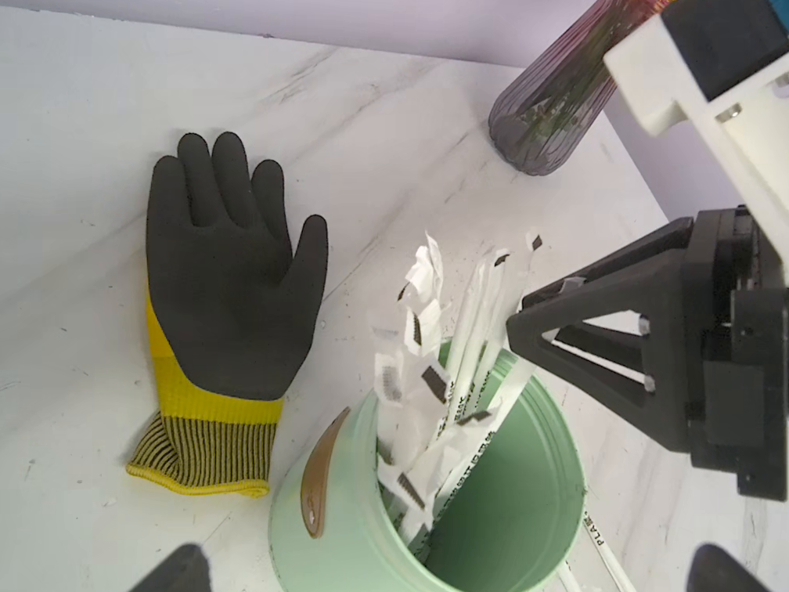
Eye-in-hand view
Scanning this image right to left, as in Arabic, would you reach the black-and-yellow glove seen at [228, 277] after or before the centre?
after

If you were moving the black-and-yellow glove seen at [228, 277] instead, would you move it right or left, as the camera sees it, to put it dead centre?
right

